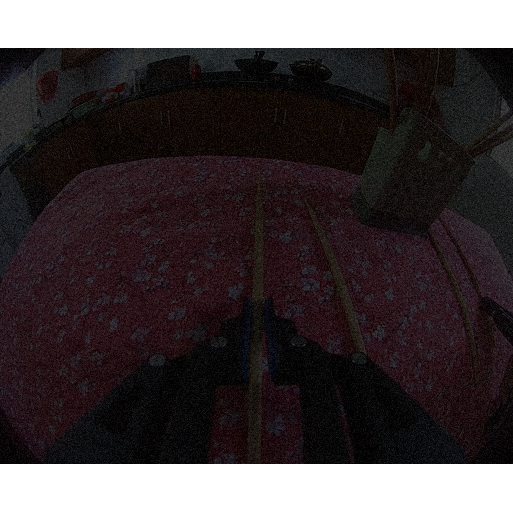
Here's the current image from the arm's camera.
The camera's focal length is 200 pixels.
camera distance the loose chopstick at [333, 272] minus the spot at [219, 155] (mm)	-1099
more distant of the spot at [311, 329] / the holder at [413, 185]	holder at [413, 185]
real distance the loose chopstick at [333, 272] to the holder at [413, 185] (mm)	141
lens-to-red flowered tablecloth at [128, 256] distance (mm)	146
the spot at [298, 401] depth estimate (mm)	92
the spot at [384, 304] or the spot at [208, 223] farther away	spot at [208, 223]
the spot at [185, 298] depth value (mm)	129
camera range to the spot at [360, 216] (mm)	206
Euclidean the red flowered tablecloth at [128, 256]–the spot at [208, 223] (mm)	81
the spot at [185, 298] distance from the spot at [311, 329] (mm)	88
